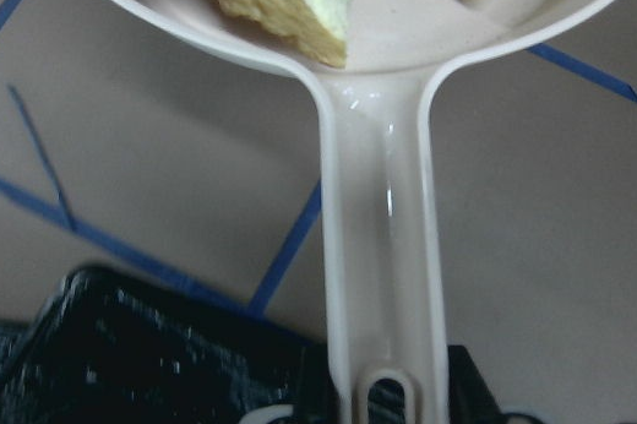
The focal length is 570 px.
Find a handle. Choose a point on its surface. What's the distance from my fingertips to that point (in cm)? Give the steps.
Where the fingertips would meet: at (384, 386), depth ≈ 16.0 cm
Handle: at (384, 293), depth ≈ 15.3 cm
Ahead = object depth - fingertip depth = 15.3 - 16.0 = -0.7 cm
Right of the fingertips ≈ -0.1 cm
Down from the fingertips ≈ -2.8 cm
Total distance = √(ahead² + right² + down²) = √((-0.7)² + (-0.1)² + (-2.8)²) = 2.9 cm
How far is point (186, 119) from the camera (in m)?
0.356
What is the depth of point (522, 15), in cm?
21.4
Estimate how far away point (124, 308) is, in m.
0.303
